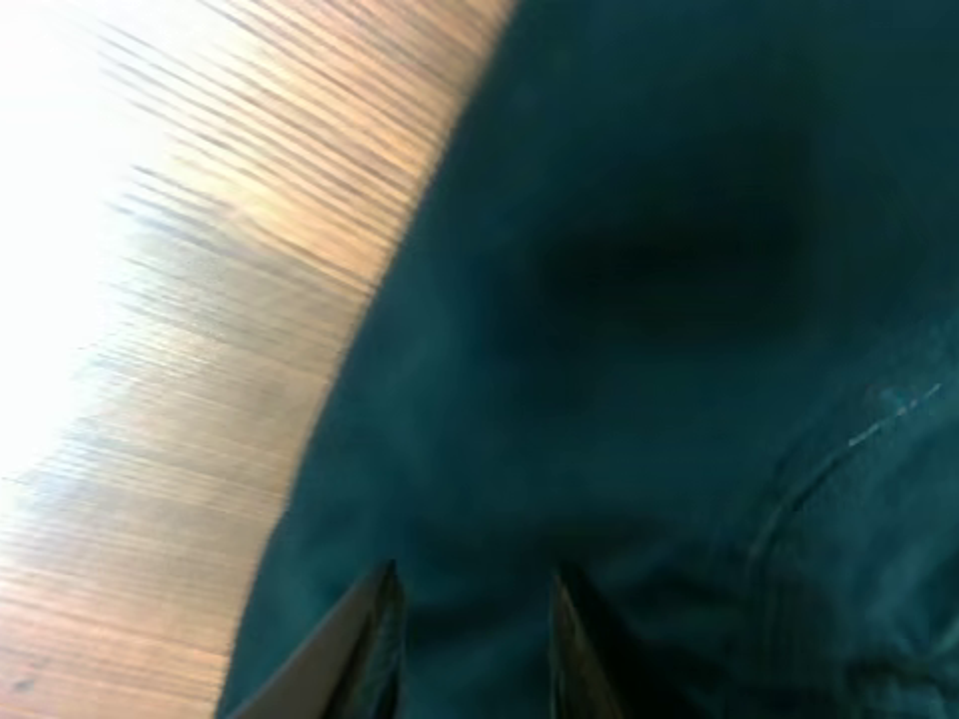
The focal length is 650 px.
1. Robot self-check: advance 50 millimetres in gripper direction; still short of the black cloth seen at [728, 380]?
yes
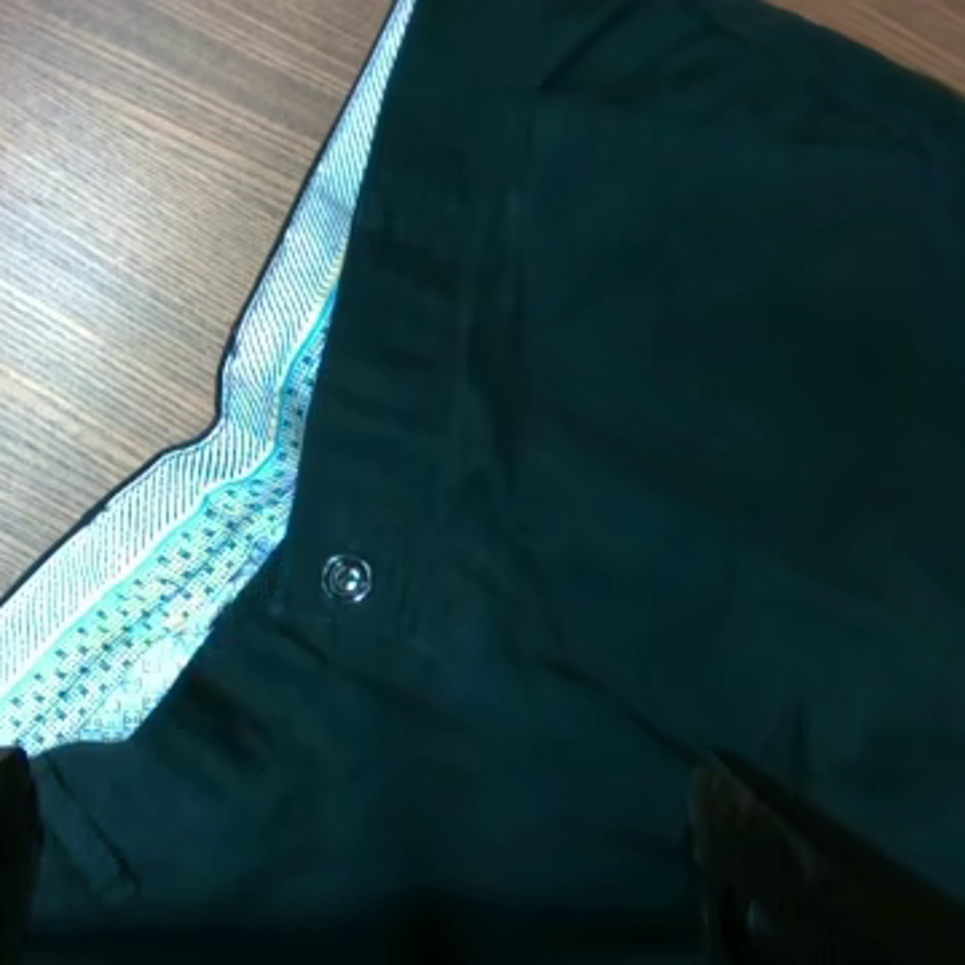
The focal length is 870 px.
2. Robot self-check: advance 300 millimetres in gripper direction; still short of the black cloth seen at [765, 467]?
no
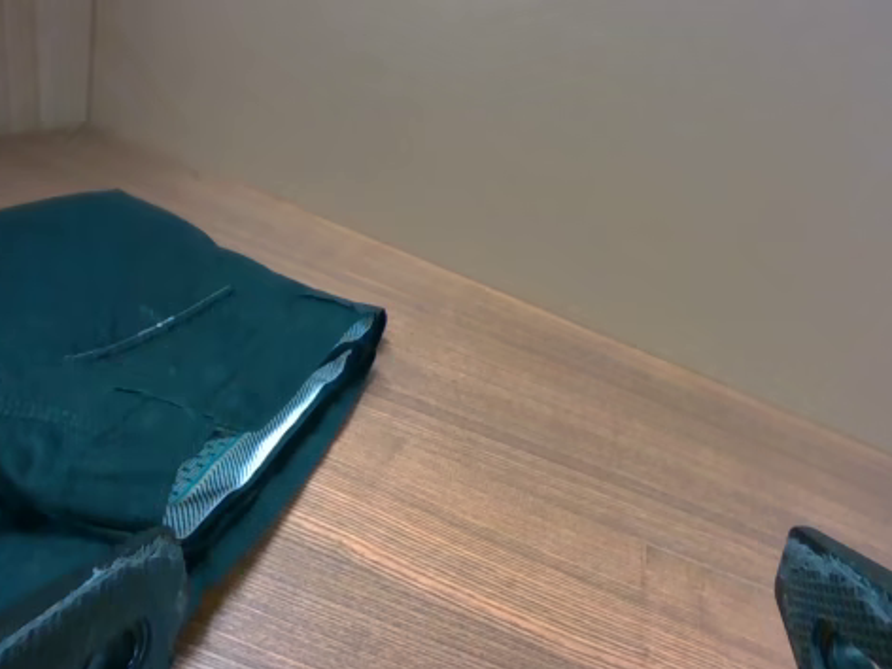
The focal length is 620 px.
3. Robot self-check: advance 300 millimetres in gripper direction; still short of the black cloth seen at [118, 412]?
no
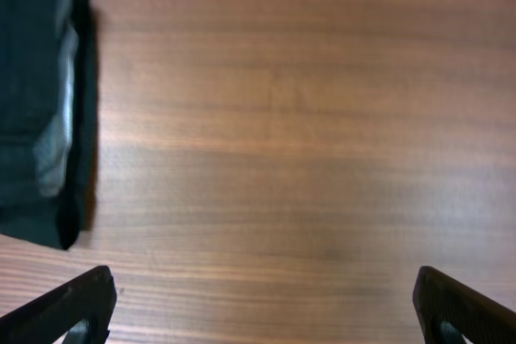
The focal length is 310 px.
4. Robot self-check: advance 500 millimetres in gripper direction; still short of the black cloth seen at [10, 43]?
no
